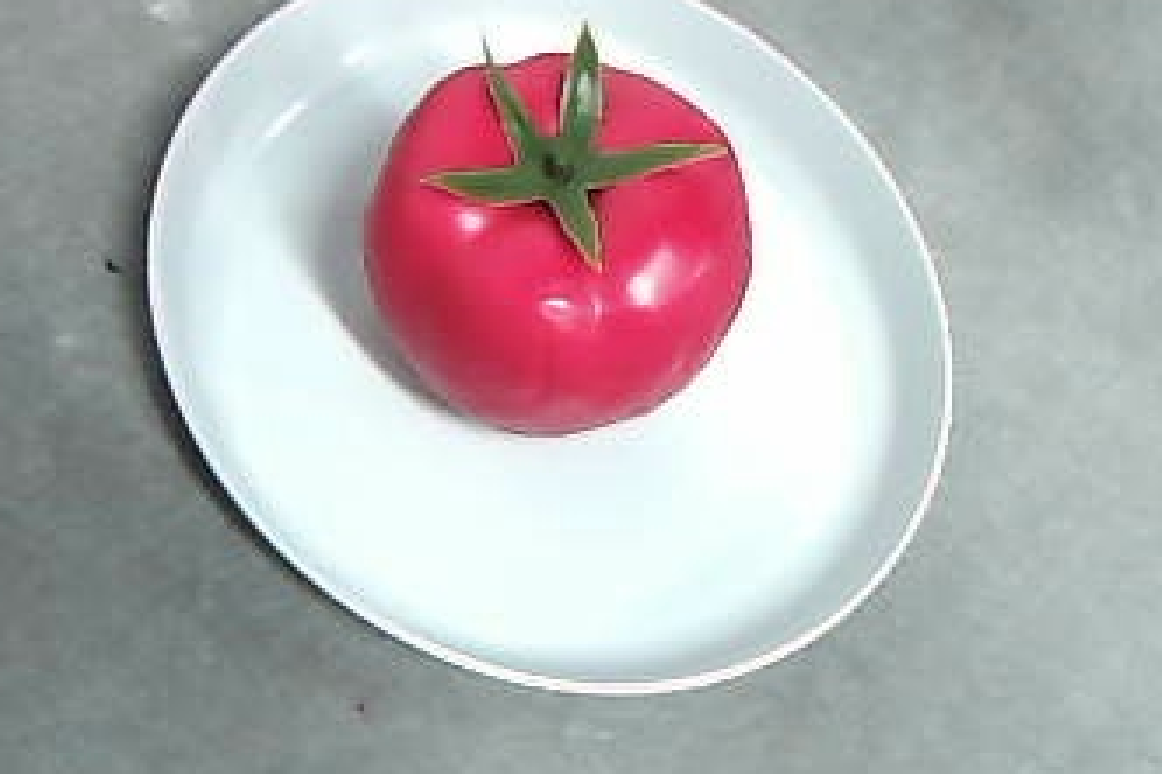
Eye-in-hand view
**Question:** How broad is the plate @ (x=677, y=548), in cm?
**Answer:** Looks like 18.7 cm.

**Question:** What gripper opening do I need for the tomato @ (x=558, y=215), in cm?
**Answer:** I'd estimate 7.6 cm.

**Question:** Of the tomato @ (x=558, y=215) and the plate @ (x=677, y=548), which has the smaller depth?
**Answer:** Closer: the tomato

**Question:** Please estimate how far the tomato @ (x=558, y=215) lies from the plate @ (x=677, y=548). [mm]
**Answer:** It comes to 89 mm.

